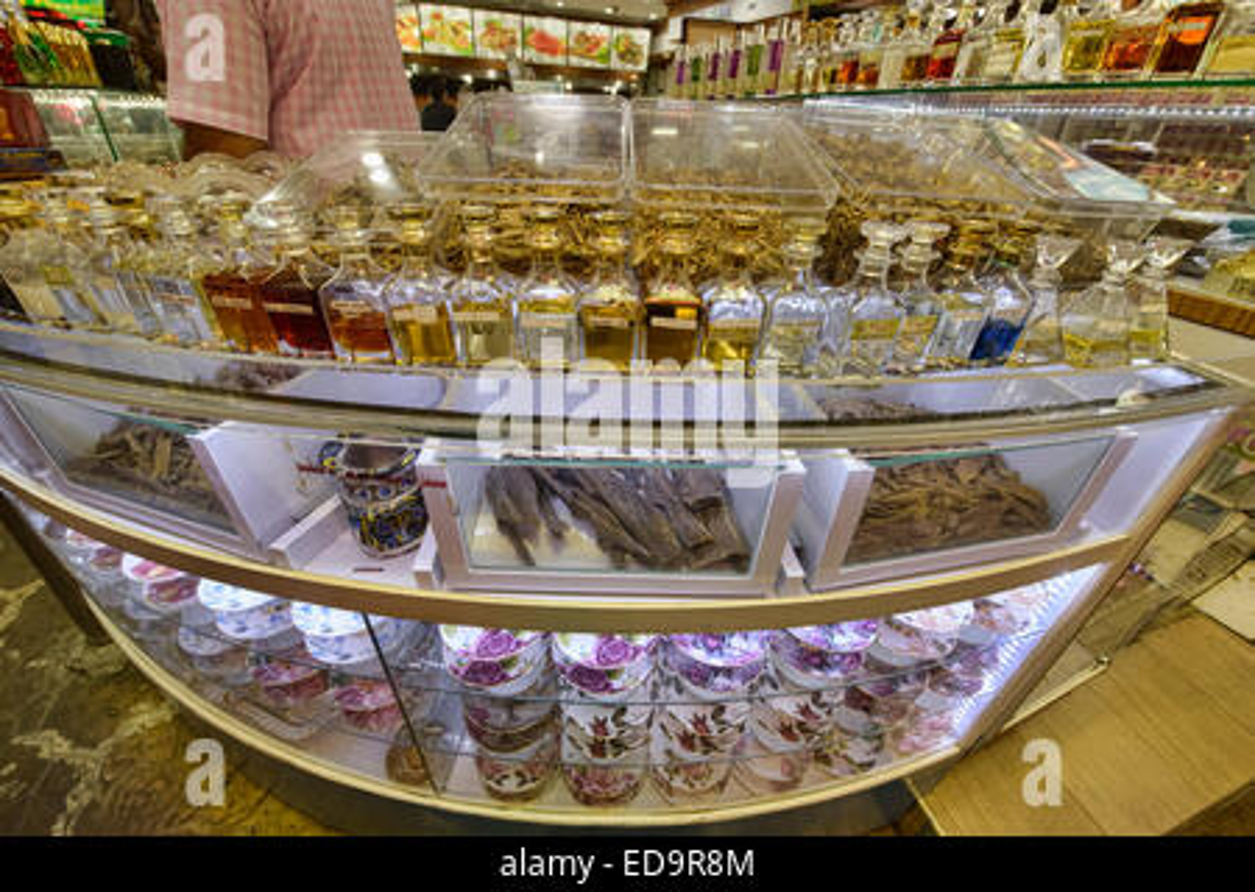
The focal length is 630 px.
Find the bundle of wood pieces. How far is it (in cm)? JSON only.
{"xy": [623, 514], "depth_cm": 61.9}
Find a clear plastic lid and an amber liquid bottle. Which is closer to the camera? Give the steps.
Clear plastic lid: at (969, 165), depth ≈ 80.3 cm
Amber liquid bottle: at (238, 288), depth ≈ 58.9 cm
Comparison: 58.9 < 80.3
Closer: amber liquid bottle
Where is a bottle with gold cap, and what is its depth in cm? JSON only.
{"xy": [481, 296], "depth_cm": 58.4}
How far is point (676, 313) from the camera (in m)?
0.575
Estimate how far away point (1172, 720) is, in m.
1.024
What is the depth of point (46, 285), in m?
0.676
